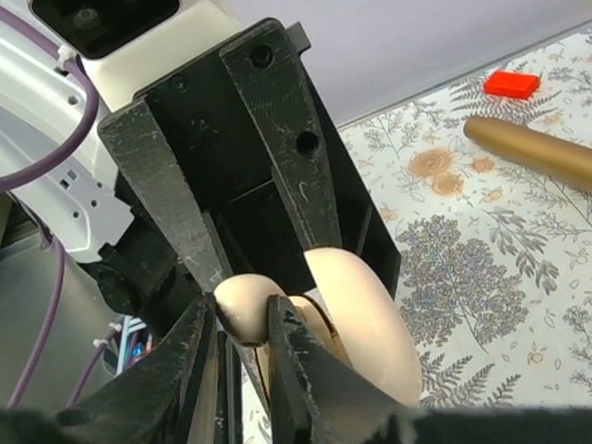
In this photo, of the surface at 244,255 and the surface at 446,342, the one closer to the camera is the surface at 244,255.
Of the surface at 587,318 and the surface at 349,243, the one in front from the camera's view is the surface at 349,243.
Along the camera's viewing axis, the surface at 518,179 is five hundred sixty-four millimetres out.
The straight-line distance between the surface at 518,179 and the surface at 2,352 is six hundred thirty-six millimetres.
